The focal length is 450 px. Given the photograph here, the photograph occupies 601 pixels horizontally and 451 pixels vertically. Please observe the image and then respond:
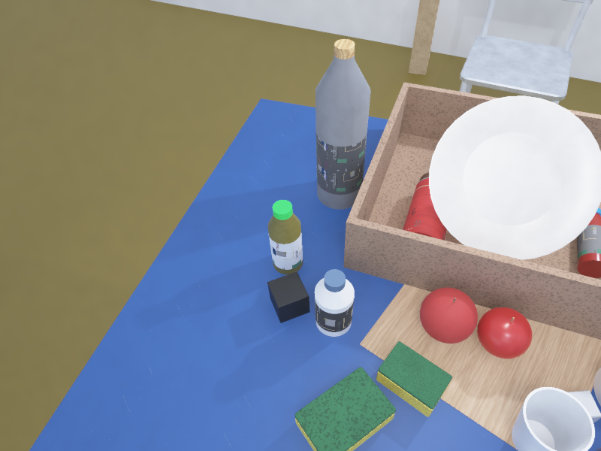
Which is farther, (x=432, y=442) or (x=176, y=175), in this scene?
(x=176, y=175)

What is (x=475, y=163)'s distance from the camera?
0.727 metres

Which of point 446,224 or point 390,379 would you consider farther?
point 446,224

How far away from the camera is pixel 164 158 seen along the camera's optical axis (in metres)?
2.438

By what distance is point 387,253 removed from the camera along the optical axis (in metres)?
0.715

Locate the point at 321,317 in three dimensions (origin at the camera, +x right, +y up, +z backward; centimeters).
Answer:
(3.2, -13.6, -67.1)

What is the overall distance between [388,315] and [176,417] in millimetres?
348

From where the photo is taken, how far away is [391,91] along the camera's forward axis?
108.39 inches

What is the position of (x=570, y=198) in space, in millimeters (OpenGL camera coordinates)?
(414, 41, -696)

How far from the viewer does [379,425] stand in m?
0.591

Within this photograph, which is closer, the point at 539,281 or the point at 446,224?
the point at 539,281

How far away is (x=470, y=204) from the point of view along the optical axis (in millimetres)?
729

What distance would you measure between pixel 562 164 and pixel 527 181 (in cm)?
5.7

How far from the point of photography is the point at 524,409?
21.31 inches

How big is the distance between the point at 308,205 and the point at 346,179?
10.7 centimetres

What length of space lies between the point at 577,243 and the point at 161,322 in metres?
0.707

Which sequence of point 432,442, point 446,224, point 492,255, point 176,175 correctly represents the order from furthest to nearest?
point 176,175
point 446,224
point 492,255
point 432,442

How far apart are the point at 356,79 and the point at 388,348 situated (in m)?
0.409

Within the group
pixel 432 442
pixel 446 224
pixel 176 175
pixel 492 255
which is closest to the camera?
pixel 432 442

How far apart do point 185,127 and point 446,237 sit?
2.095 metres

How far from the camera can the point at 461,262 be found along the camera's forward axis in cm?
66.7

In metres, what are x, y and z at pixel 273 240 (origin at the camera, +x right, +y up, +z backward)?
(-0.043, -0.023, -0.719)

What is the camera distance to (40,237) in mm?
2109
